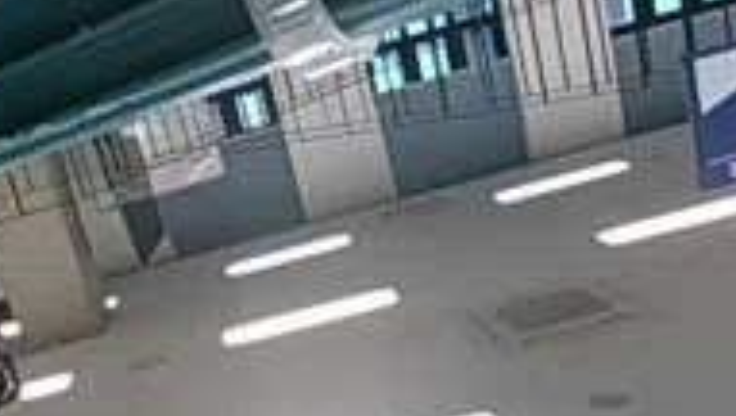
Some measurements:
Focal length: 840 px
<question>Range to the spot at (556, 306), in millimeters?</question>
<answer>4785</answer>
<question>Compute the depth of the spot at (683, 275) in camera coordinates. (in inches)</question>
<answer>189.5</answer>
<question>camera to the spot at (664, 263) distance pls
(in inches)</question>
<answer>198.8</answer>
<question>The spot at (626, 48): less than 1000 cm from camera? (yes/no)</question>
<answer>yes</answer>
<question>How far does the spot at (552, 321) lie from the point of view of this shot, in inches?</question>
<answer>181.4</answer>
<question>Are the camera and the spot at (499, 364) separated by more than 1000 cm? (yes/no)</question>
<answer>no</answer>
